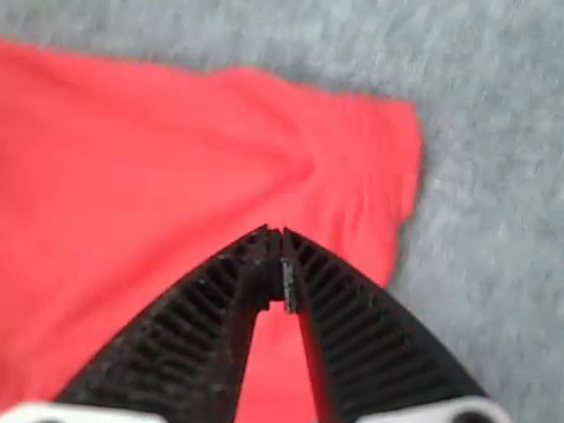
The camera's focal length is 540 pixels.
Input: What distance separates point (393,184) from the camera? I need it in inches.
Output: It's about 8.9in away.
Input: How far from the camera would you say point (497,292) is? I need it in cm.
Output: 24.0cm, roughly.
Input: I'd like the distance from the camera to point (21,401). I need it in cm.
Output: Somewhere near 24.5cm.
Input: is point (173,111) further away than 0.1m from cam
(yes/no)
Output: Yes
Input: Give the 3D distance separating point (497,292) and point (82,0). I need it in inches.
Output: Straight line: 8.4in.
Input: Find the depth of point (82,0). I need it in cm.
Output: I'd estimate 21.0cm.
